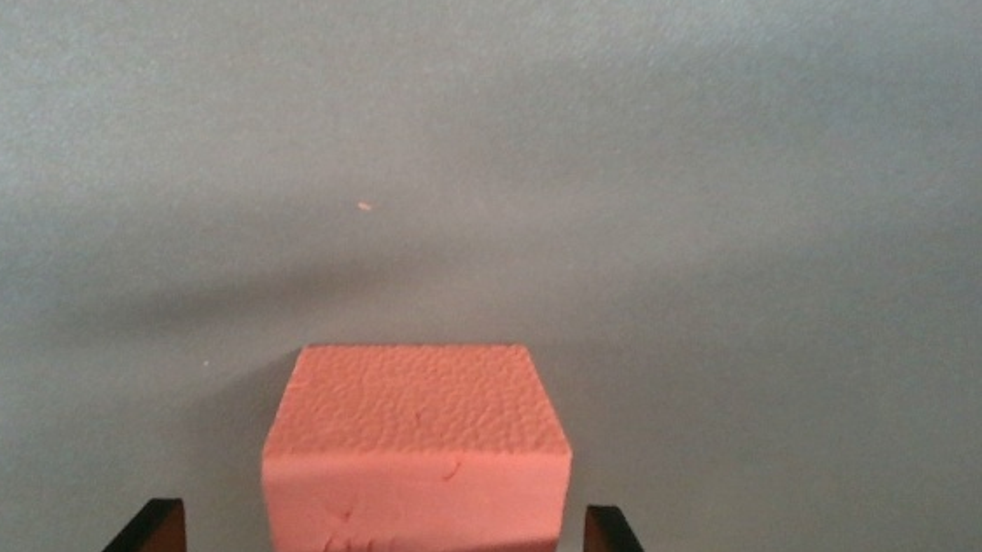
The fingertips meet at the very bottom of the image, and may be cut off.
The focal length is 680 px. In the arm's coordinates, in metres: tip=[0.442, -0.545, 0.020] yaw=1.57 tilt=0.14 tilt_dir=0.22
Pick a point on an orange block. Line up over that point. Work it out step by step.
Orange block: pixel (418, 516)
Spot straight below the gripper: (385, 542)
Gap right in the picture ≈ 0.008 m
Gap up in the picture ≈ 0.025 m
Picture right, in the arm's axes = (cos(yaw), sin(yaw)) = (cos(1.57), sin(1.57)) = (0.001, 1.000)
Picture up, in the arm's axes = (-sin(yaw), cos(yaw)) = (-1.000, 0.001)
Move = gap right · picture right + gap up · picture up = 0.008 · (0.001, 1.000) + 0.025 · (-1.000, 0.001) = (-0.025, 0.008) m
Target = tip + move = (0.442, -0.545) + (-0.025, 0.008) = (0.417, -0.537) m
Length of the move = √((-0.025)² + 0.008²) = 0.026 m
Lined up to begin with (within 0.02 m)? 0.026 ≥ 0.02, so no
